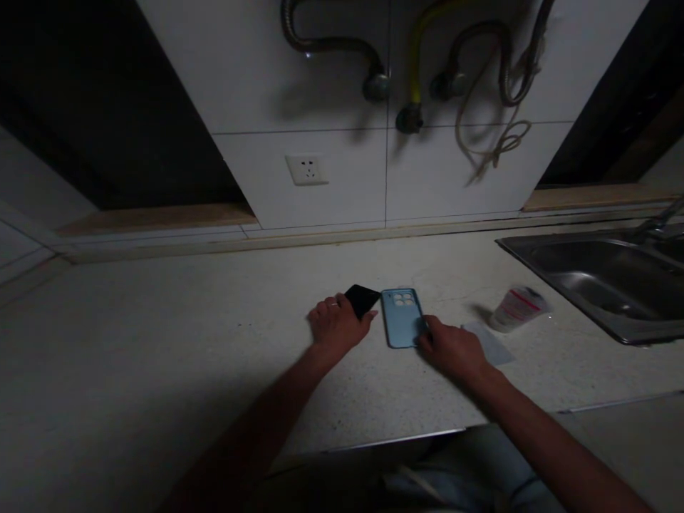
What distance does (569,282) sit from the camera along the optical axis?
2.108ft

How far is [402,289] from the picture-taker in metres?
0.50

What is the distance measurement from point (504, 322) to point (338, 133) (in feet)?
1.99

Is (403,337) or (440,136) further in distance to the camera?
(440,136)

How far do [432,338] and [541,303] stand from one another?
0.18 meters

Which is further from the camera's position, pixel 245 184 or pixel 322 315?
pixel 245 184

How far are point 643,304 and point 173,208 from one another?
145.5 cm

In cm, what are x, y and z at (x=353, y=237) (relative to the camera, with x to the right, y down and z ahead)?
(4.1, -7.7, 69.5)

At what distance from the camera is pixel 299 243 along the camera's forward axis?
0.70 m

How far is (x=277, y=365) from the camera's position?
399 mm

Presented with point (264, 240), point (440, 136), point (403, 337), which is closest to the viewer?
point (403, 337)

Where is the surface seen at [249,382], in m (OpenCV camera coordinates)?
(-0.145, 0.269, 0.380)

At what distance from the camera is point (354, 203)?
628 millimetres

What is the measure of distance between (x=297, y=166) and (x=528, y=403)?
0.69 m

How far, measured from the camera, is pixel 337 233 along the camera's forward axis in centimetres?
69.2

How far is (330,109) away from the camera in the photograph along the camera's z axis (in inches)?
17.61

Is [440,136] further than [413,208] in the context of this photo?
No

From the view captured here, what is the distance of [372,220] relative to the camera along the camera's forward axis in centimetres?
67.1

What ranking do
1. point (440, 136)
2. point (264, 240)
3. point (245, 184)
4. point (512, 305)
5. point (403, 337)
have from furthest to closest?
point (264, 240)
point (245, 184)
point (440, 136)
point (403, 337)
point (512, 305)

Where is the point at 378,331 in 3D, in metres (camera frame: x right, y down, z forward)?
(0.071, 0.191, 0.415)

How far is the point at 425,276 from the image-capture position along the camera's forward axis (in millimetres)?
549

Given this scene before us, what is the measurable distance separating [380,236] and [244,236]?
40.8 cm

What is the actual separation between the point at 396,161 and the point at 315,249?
0.38m
